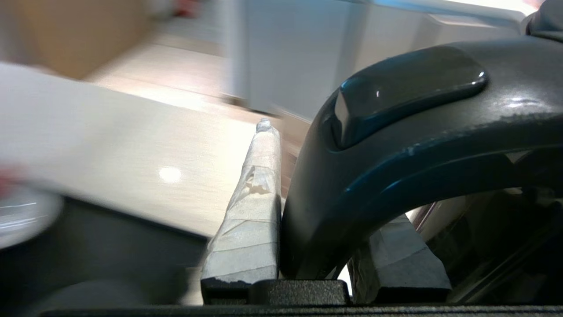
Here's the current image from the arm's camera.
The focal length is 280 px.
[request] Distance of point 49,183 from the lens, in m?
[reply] 0.36 m
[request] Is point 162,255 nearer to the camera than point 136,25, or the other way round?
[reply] Point 162,255
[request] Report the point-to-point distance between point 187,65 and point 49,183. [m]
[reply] 2.20 m
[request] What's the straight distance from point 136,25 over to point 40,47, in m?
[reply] 0.89 m
